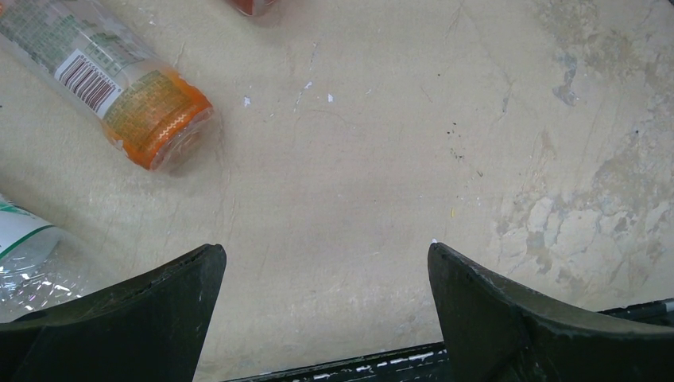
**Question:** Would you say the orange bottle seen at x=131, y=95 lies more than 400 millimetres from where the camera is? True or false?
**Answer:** False

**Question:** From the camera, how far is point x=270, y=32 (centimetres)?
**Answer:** Its depth is about 28.7 centimetres.

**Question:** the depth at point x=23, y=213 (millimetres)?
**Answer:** About 207 millimetres from the camera.

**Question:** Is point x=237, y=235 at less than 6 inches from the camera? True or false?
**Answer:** False

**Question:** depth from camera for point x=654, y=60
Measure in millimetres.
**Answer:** I'd estimate 418 millimetres.

